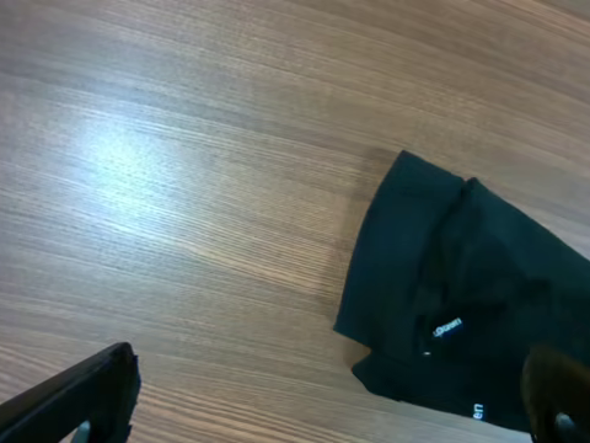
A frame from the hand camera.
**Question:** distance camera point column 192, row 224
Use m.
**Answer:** 0.391 m

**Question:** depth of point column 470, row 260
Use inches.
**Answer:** 14.4 in

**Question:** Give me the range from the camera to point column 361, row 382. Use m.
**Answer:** 0.379 m

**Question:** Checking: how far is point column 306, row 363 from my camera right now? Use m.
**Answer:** 0.386 m

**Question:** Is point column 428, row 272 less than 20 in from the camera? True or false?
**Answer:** true

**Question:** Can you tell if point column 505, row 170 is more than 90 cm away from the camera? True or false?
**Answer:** false

